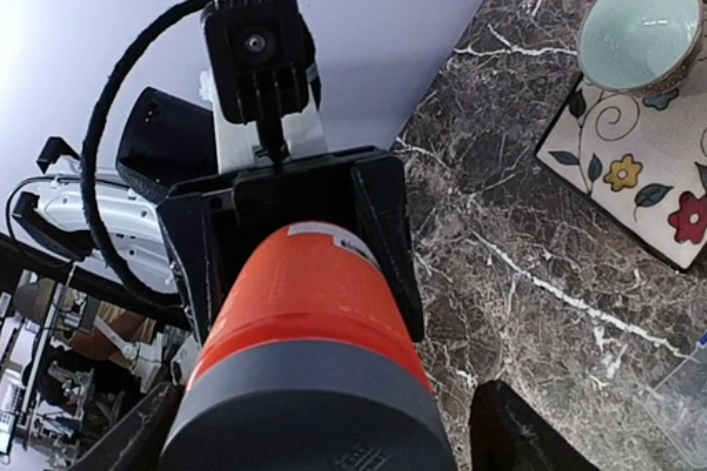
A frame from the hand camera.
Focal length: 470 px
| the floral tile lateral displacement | right by 26.3 cm |
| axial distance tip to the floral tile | 21.6 cm |
